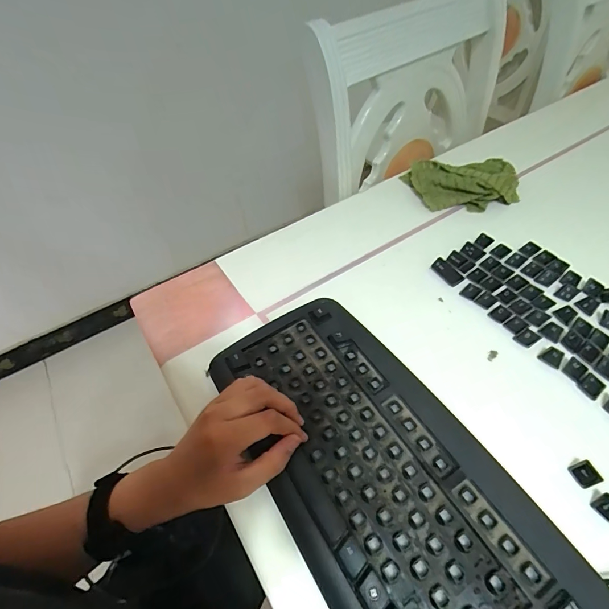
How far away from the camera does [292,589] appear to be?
0.914 ft

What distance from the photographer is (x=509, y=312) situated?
39.3 cm

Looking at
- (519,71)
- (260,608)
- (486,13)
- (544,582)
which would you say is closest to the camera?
(544,582)

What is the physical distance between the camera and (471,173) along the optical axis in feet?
1.65

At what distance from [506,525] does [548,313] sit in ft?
0.76

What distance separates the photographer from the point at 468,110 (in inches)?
25.07

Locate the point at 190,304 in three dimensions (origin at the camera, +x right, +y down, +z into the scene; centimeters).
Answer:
(-13.4, 0.0, 42.6)

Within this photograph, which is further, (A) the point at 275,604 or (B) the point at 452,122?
(B) the point at 452,122

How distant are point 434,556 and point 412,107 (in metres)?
0.59

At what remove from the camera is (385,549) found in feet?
0.87

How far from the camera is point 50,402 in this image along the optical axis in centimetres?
119.8

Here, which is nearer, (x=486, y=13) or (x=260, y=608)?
(x=260, y=608)

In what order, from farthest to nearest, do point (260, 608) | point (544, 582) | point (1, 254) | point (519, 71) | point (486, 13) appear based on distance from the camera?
point (519, 71), point (1, 254), point (486, 13), point (260, 608), point (544, 582)

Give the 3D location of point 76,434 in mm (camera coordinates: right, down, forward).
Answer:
(-761, 434, 1207)

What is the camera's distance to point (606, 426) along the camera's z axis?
32.6 cm

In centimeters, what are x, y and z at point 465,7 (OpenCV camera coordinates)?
(24.3, -44.9, 54.6)

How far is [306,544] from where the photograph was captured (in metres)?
0.27

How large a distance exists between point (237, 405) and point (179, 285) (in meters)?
0.21

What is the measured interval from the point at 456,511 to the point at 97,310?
1223 mm

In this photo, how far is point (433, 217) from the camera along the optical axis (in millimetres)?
521

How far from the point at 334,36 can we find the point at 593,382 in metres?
0.46

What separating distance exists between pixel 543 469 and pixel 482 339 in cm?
13.2

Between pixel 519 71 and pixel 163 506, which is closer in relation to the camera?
pixel 163 506
